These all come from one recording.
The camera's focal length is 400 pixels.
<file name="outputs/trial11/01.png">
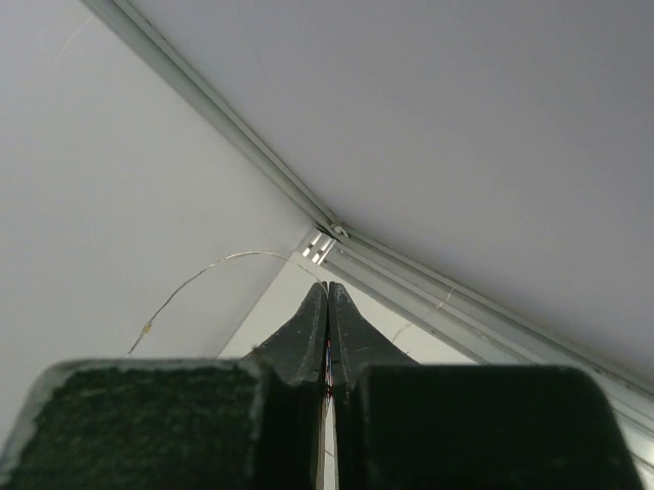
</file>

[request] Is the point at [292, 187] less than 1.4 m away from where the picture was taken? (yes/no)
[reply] Yes
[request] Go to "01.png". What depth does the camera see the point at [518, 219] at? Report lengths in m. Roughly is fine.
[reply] 0.31
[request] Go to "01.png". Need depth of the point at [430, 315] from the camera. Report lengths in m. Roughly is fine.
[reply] 0.57
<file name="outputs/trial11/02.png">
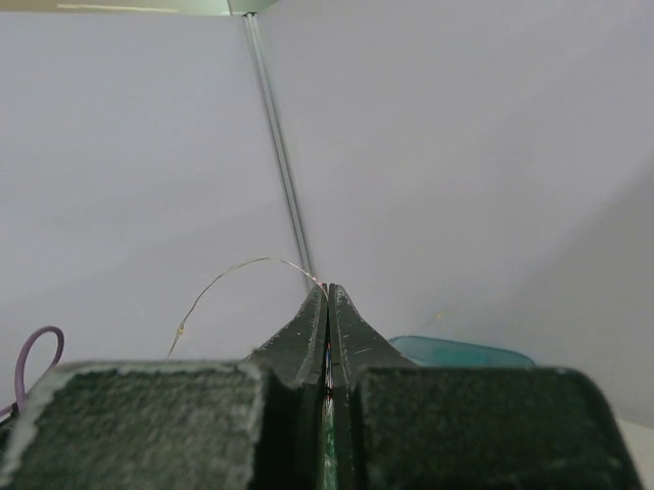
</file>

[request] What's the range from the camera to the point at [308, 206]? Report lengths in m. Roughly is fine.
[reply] 1.16
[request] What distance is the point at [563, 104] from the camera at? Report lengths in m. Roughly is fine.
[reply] 0.65
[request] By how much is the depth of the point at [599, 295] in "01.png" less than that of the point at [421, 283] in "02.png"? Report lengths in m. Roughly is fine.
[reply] 0.64
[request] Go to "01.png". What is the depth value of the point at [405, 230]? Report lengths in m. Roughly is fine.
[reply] 0.54
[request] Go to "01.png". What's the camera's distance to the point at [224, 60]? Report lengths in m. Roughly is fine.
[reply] 0.43
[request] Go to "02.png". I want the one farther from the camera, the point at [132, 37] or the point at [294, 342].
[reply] point at [132, 37]
